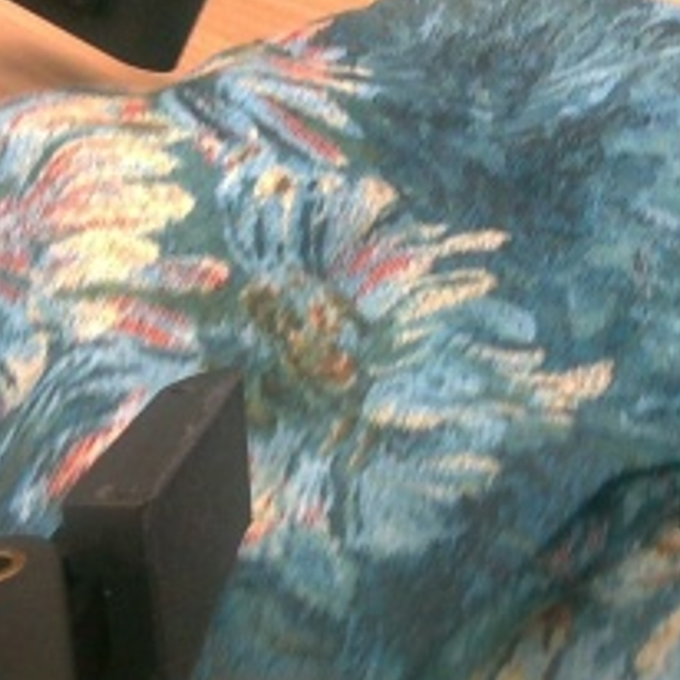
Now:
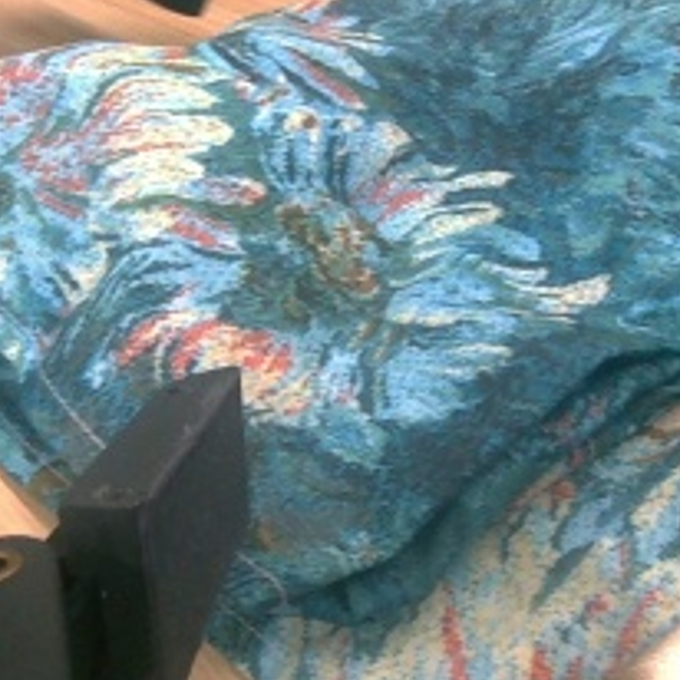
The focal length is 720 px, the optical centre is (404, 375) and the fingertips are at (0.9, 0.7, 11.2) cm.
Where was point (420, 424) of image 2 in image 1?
[396, 557]
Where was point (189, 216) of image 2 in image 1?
[140, 308]
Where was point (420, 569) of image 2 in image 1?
out of view
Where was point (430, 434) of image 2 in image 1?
[407, 570]
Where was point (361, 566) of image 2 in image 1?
out of view
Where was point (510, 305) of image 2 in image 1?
[500, 399]
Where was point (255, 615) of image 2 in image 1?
out of view
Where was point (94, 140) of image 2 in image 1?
[37, 211]
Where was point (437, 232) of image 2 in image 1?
[423, 308]
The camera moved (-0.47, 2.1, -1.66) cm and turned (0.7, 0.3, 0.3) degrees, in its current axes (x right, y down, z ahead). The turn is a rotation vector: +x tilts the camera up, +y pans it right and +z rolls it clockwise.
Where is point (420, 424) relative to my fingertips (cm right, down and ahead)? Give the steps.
In image 1: (396, 557)
Lens distortion: small
Corrected for the turn = (396, 557) rotated by (-0.7, -0.3, -0.3) degrees = (393, 566)
Parallax in y = 566 - 424 = 142 px
Pixels from centre = 566 - 375 = 191 px
Depth = (focal length · move down - pixels from centre · move ahead) / parallax = (720 · 2.1 - 191 · (-1.66)) / 142 = (1512 - (-317.06)) / 142 = 1829.06 / 142 = 12.9 cm
Right of the camera = (x - centre x) · depth / focal length = (420 - 404) · 12.9 / 720 = 0.3 cm
Down from the camera = (y - centre y) · depth / focal length = (424 - 375) · 12.9 / 720 = 0.9 cm
From the fingertips = (right, down, depth) - fingertips = (0.3, 0.9, 12.9) - (0.9, 0.7, 11.2) = (-0.6, 0.2, 1.7) cm
Would the fingertips close on that exact spot? no
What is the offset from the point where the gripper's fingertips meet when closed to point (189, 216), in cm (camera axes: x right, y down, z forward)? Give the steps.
In image 1: (140, 308)
Lens distortion: small
Corrected for the turn = (140, 308) rotated by (-0.7, -0.3, -0.3) degrees = (136, 318)
Parallax in y = 318 - 216 = 102 px
Pixels from centre = 318 - 375 = -57 px
Depth = (focal length · move down - pixels from centre · move ahead) / parallax = (720 · 2.1 - (-57) · (-1.66)) / 102 = (1512 - 94.62) / 102 = 1417.38 / 102 = 13.9 cm
Right of the camera = (x - centre x) · depth / focal length = (189 - 404) · 13.9 / 720 = -4.2 cm
Down from the camera = (y - centre y) · depth / focal length = (216 - 375) · 13.9 / 720 = -3.1 cm
From the fingertips = (right, down, depth) - fingertips = (-4.2, -3.1, 13.9) - (0.9, 0.7, 11.2) = (-5.1, -3.8, 2.7) cm
Would the fingertips close on that exact spot? no
